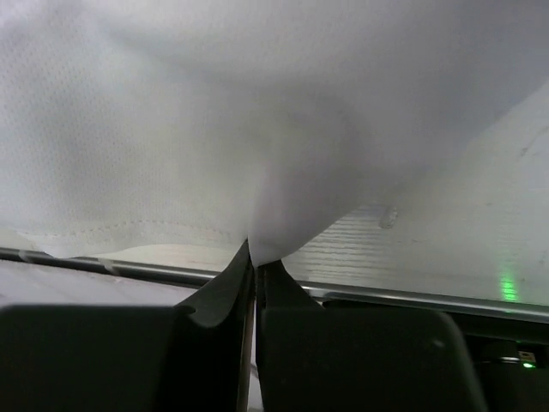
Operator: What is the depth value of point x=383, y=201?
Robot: Maybe 11.5 cm.
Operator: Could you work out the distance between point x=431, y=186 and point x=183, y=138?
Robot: I get 8.2 cm.
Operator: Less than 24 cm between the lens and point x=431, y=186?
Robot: yes
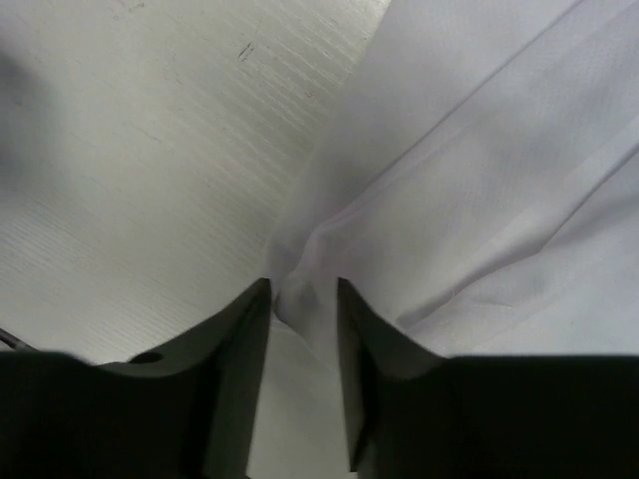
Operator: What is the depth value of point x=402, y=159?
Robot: Maybe 13.8 cm.
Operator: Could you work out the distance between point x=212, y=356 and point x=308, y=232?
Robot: I get 8.6 cm.
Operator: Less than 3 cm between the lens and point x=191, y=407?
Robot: no
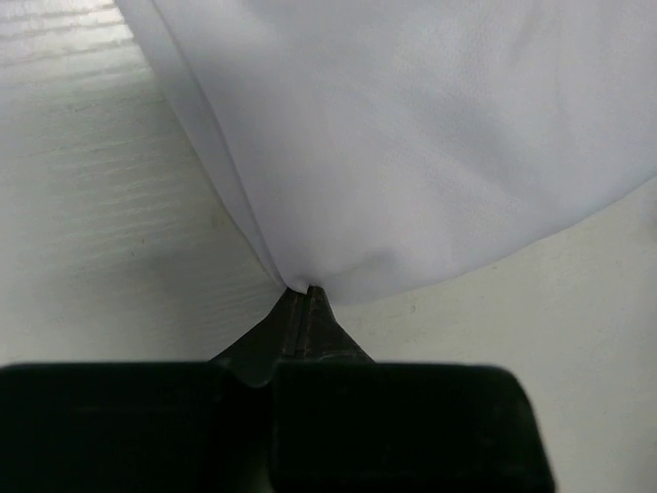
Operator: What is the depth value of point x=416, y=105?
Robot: Maybe 12.8 cm.
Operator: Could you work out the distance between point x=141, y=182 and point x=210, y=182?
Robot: I get 2.0 cm.
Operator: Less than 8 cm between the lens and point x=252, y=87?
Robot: no
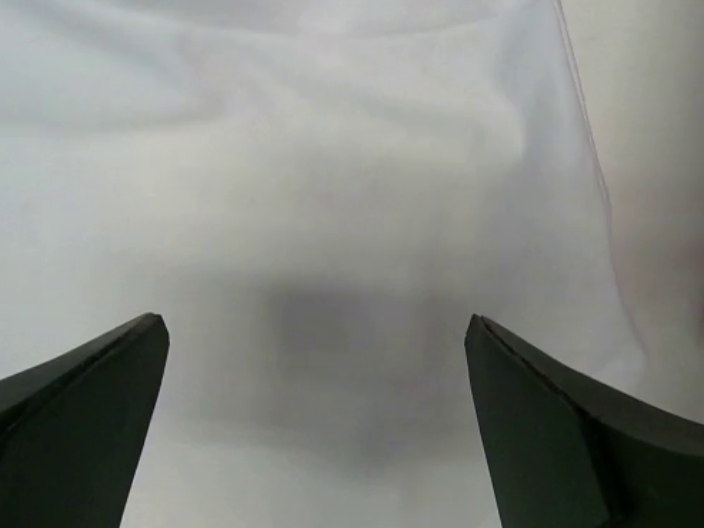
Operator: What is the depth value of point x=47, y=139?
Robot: Maybe 21.4 cm.
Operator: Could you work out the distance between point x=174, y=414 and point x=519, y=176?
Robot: I get 17.2 cm.
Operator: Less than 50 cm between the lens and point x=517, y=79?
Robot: yes
